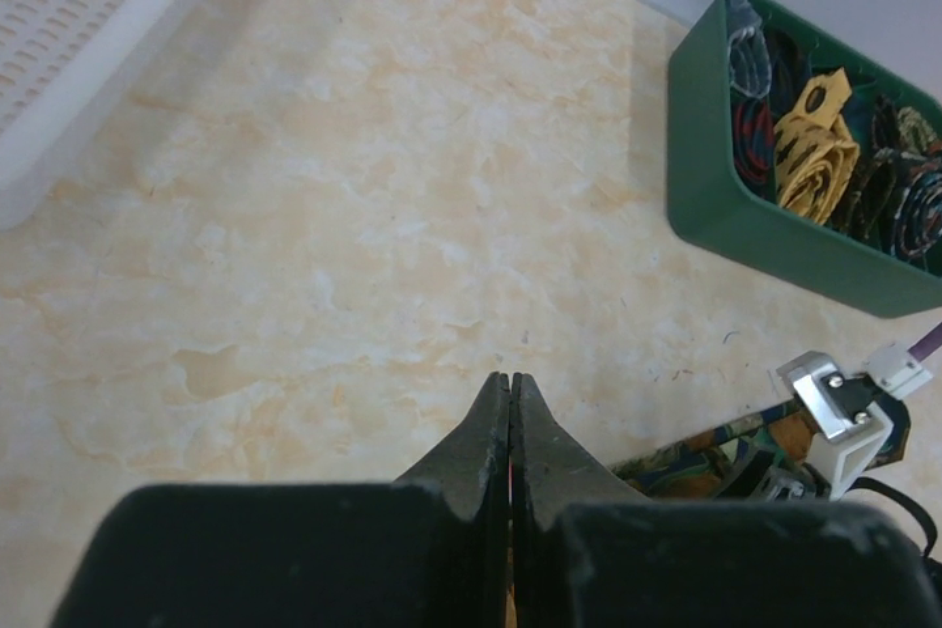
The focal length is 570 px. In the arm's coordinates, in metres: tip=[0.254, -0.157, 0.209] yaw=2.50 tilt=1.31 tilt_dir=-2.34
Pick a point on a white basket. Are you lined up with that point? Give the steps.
White basket: pixel (49, 58)
Going straight down, the gripper lands at: (360, 476)
Gap right in the picture ≈ -0.196 m
Gap up in the picture ≈ 0.211 m
Picture right, in the arm's axes = (cos(yaw), sin(yaw)) = (cos(2.50), sin(2.50)) = (-0.801, 0.598)
Picture up, in the arm's axes = (-sin(yaw), cos(yaw)) = (-0.598, -0.801)
Move = gap right × picture right + gap up × picture up = -0.196 × (-0.801, 0.598) + 0.211 × (-0.598, -0.801) = (0.031, -0.286) m
Target = tip + move = (0.254, -0.157) + (0.031, -0.286) = (0.285, -0.443) m
Distance to move = √(0.031² + (-0.286)²) = 0.288 m
Lined up (within 0.02 m)? 0.288 ≥ 0.02, so no
